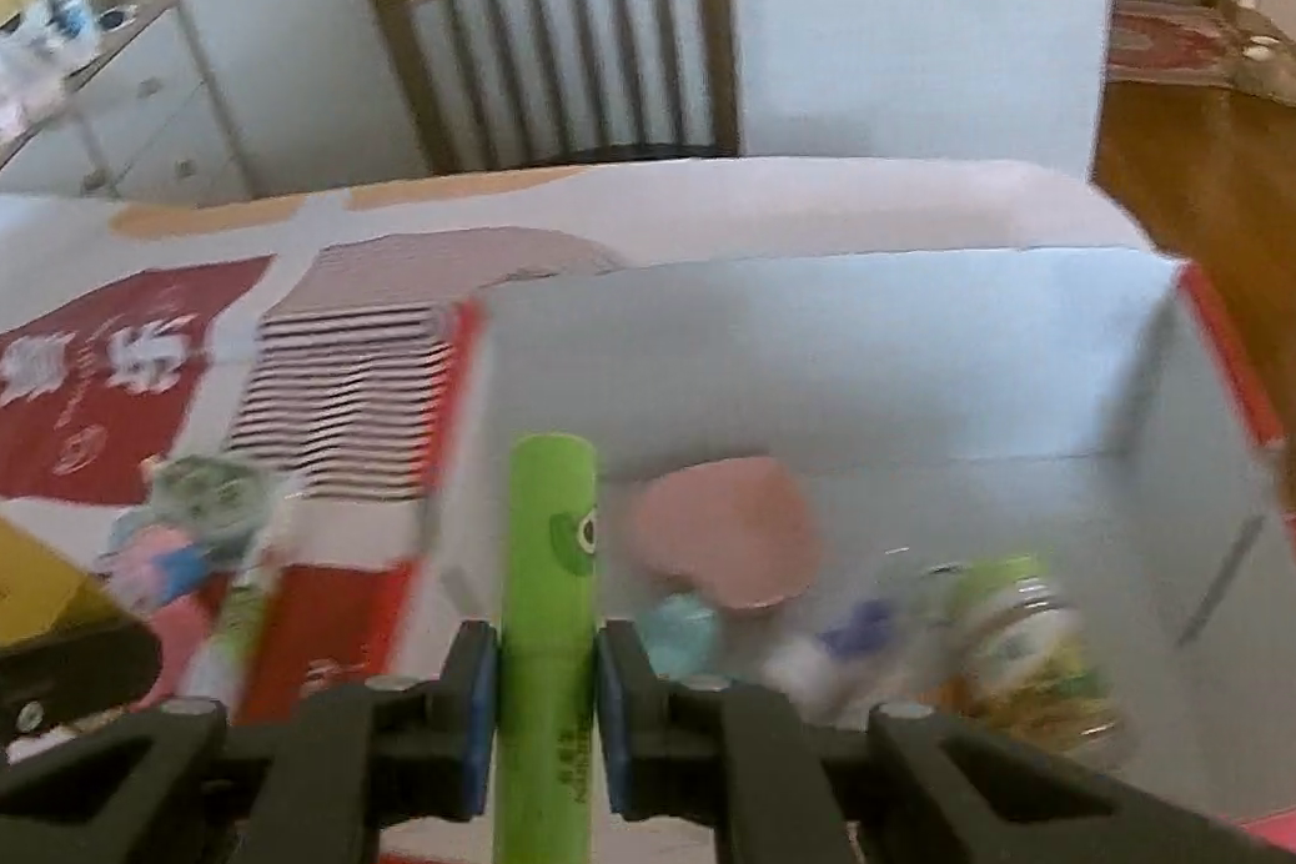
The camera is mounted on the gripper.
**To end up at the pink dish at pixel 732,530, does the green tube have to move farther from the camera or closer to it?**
farther

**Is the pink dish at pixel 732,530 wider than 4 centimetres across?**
yes

